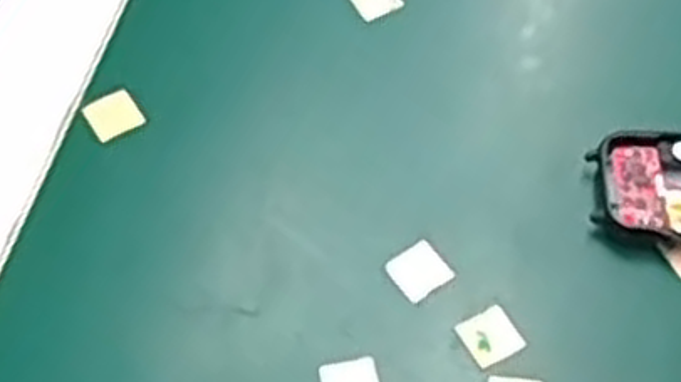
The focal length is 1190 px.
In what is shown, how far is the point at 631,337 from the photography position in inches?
13.59

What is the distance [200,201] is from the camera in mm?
372

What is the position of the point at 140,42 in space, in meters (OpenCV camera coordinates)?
(-0.067, -0.050, 0.404)

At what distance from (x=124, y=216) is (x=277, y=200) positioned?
46mm

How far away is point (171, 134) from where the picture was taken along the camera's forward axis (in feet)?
1.264

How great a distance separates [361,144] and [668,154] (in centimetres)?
9.7

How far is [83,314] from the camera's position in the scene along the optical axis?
350 millimetres

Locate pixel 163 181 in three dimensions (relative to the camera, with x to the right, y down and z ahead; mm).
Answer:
(-55, -3, 376)

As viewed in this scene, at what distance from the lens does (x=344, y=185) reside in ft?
1.227

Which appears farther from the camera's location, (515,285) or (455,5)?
(455,5)

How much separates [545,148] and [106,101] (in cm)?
14.3

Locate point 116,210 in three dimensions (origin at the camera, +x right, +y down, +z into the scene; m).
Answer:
(-0.068, 0.006, 0.369)

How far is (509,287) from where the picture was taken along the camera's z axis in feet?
1.159

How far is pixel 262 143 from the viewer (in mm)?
383

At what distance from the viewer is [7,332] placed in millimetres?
346

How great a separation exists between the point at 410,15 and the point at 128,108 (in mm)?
100

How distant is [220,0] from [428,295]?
0.133m

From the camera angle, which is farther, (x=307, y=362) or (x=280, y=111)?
(x=280, y=111)

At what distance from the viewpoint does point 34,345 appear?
0.344m

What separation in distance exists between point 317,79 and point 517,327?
0.110 metres

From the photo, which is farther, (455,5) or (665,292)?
(455,5)
